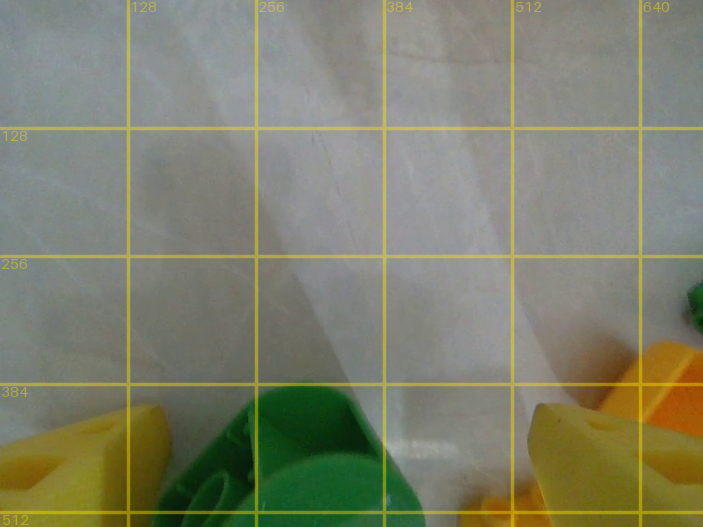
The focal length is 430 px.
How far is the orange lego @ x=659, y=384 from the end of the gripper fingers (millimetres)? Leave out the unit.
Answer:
76
